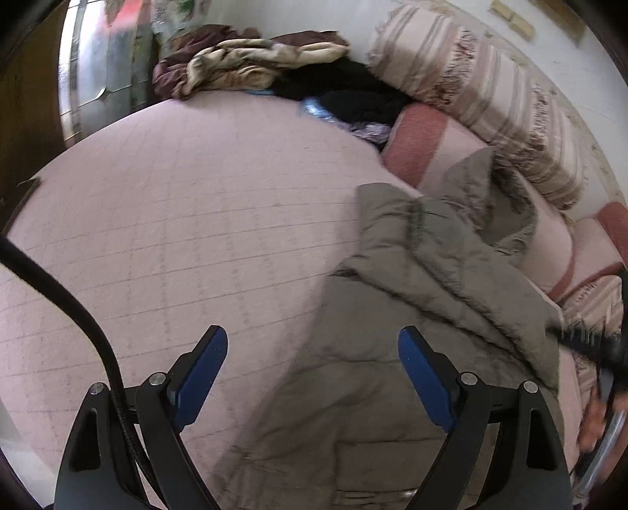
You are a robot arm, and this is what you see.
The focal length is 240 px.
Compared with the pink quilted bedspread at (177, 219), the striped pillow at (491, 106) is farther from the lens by 152 millimetres.
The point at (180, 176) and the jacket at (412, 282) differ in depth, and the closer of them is the jacket at (412, 282).
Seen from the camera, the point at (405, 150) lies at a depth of 513 millimetres.
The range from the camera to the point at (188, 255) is 212 millimetres.
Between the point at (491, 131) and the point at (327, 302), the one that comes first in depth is the point at (327, 302).
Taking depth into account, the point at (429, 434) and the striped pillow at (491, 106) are 683 millimetres apart.
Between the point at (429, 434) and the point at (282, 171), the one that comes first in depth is the point at (429, 434).
